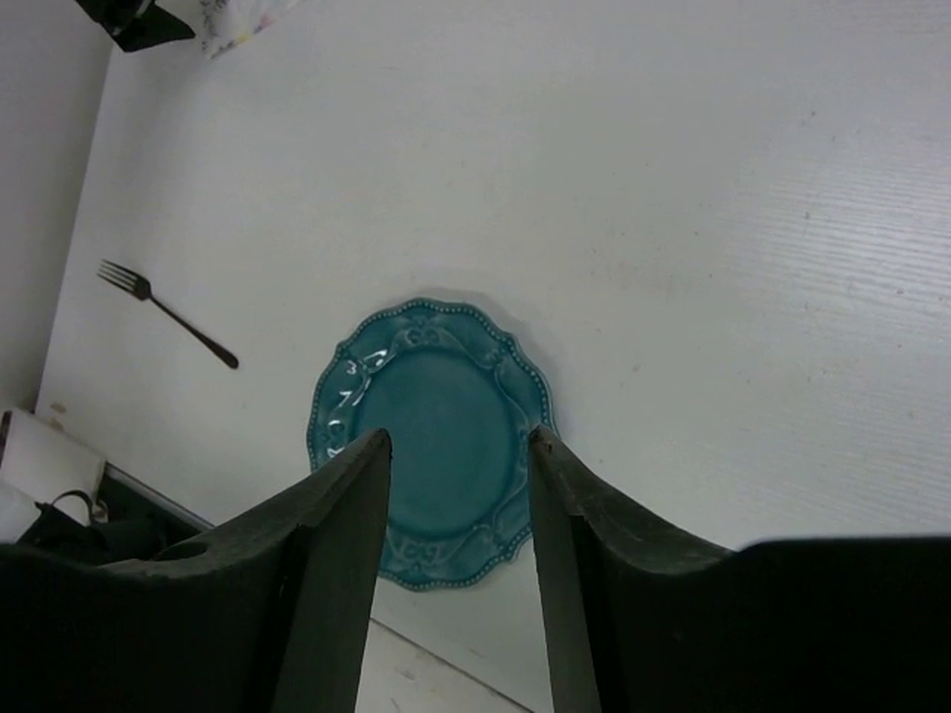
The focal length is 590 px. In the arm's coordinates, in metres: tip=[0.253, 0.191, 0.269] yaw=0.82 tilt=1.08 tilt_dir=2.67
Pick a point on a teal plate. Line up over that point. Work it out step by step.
Teal plate: pixel (427, 372)
Where the gripper would land: (654, 436)
Offset right in the image ~ -0.158 m
Offset up in the image ~ 0.049 m
Image right, in the arm's axes = (cos(yaw), sin(yaw)) = (cos(0.82), sin(0.82)) = (0.682, 0.731)
Image up, in the arm's axes = (-sin(yaw), cos(yaw)) = (-0.731, 0.682)
Move = offset right * image right + offset up * image up = -0.158 * (0.682, 0.731) + 0.049 * (-0.731, 0.682) = (-0.144, -0.082) m
New position = tip + move = (0.253, 0.191) + (-0.144, -0.082) = (0.109, 0.109) m
Length of the move = sqrt((-0.144)**2 + (-0.082)**2) = 0.166 m
Lined up before the move (within 0.02 m)? 0.166 >= 0.02, so no
